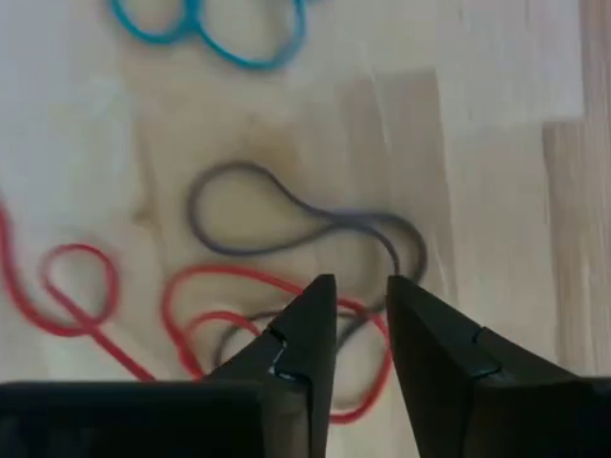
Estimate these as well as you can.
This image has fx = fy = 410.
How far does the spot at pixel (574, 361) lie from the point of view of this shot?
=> Depth: 13.3 centimeters.
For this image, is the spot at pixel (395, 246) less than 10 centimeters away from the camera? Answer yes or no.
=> no
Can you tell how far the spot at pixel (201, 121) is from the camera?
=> Somewhere near 12.3 centimeters.
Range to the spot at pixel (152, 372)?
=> The camera is 13.7 centimeters from the spot at pixel (152, 372).
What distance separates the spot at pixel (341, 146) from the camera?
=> Roughly 12.3 centimeters.
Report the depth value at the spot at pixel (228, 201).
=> Looks like 12.7 centimeters.
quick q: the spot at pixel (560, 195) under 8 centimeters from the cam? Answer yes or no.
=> no
